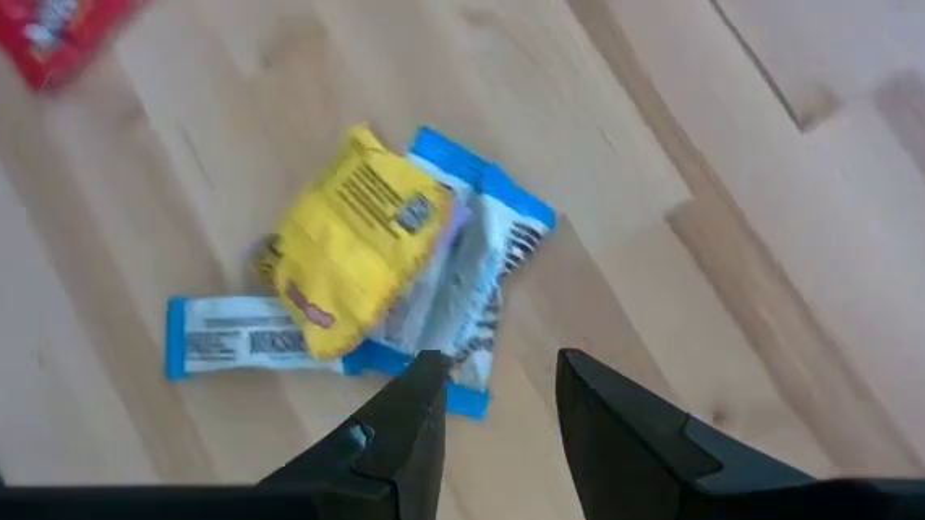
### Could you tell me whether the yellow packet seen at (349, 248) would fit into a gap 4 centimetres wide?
Nope

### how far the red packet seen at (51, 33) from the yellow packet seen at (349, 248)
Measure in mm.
The distance is about 189 millimetres.

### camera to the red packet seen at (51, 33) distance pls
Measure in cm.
Roughly 23.8 centimetres.

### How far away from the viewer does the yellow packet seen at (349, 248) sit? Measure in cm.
Close to 18.2 centimetres.

